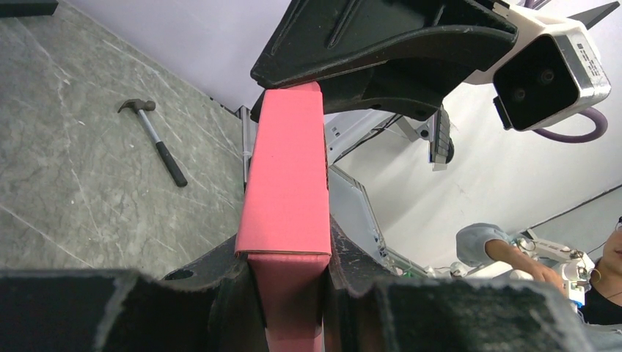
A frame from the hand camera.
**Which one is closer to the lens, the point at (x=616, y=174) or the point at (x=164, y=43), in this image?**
the point at (x=164, y=43)

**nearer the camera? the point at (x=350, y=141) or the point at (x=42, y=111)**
the point at (x=42, y=111)

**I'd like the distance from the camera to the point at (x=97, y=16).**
around 606 mm

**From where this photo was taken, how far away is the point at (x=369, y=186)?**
around 1464 mm

